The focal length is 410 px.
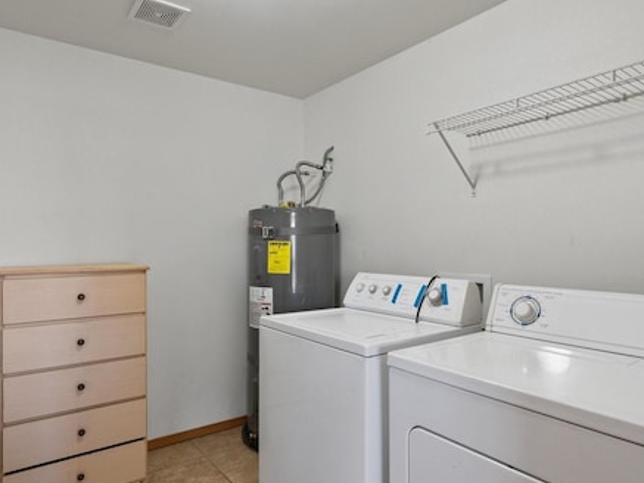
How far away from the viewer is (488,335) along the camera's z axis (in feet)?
4.95

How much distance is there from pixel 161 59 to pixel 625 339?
2.51m

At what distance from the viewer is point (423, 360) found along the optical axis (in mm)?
1149

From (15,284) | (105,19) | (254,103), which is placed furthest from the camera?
(254,103)

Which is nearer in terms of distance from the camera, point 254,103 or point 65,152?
point 65,152

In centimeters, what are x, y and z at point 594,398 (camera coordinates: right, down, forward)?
(56, 33, 88)

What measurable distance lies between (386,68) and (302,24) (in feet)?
2.00

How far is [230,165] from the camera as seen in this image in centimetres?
272

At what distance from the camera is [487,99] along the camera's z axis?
6.35 feet

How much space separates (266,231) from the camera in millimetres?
2425

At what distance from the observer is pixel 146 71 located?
7.90 ft

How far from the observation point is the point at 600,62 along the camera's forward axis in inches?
63.2

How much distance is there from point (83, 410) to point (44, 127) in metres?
1.43

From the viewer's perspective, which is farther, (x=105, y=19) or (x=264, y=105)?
(x=264, y=105)

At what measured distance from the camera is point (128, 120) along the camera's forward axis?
233 cm

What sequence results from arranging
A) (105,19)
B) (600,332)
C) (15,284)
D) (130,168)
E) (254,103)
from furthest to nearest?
(254,103) → (130,168) → (105,19) → (15,284) → (600,332)

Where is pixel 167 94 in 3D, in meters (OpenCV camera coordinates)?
(-0.94, -0.88, 2.48)

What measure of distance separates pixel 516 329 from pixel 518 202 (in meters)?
0.62

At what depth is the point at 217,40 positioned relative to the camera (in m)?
2.17

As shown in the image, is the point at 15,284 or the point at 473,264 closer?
the point at 15,284

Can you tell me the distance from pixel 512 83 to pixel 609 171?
1.81 ft

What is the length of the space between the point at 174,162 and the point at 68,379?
1335mm

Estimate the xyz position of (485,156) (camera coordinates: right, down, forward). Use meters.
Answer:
(0.75, -0.39, 1.97)
